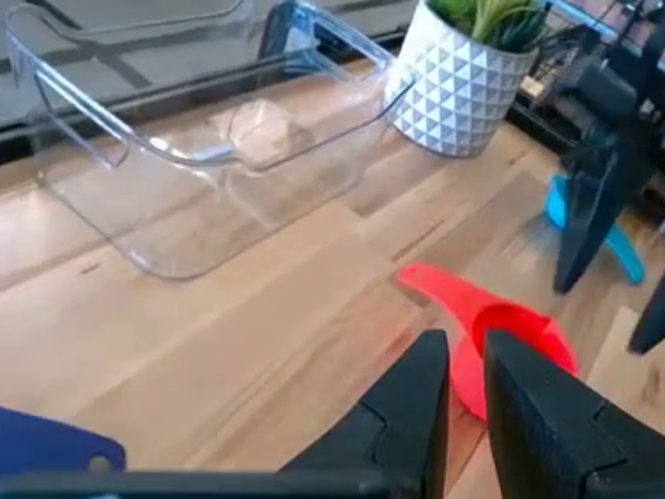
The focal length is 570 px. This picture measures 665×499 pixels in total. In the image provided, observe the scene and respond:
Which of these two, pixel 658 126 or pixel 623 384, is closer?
pixel 658 126

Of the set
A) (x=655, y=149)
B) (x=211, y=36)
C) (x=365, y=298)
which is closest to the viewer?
(x=655, y=149)

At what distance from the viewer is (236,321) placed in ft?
1.255

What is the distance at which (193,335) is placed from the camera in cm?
36.7

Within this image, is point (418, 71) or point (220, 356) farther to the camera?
point (418, 71)

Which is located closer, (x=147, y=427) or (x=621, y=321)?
(x=147, y=427)

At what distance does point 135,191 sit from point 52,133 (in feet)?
0.229

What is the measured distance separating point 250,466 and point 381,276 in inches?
7.21

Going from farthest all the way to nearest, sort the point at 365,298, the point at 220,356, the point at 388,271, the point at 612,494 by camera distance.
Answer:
1. the point at 388,271
2. the point at 365,298
3. the point at 220,356
4. the point at 612,494

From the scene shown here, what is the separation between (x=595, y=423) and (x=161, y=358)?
0.315m

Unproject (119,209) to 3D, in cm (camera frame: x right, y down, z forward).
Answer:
(-14.6, -2.7, 42.5)

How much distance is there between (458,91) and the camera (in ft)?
1.845

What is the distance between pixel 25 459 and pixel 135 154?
0.519 ft

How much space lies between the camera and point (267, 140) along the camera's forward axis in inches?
21.04

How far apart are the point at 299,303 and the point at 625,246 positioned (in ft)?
1.159

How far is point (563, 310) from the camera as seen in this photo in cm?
48.0

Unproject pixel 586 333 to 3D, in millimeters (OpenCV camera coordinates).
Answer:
(219, 73, 468)

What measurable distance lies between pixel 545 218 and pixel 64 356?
45.2 centimetres

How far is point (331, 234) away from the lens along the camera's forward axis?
0.469m

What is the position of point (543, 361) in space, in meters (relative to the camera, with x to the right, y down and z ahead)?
(0.033, 0.018, 0.086)

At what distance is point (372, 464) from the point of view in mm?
59

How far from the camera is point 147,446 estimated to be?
31.0 cm

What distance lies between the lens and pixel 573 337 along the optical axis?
0.460 m
